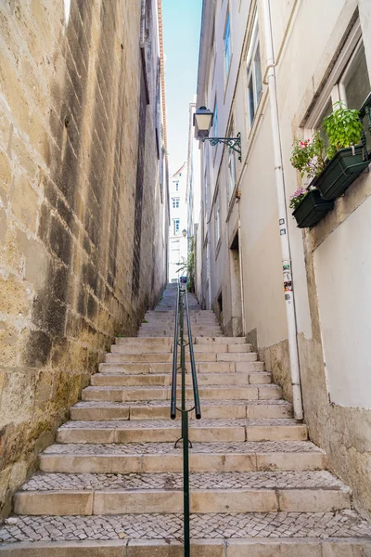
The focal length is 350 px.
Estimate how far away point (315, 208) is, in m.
2.69
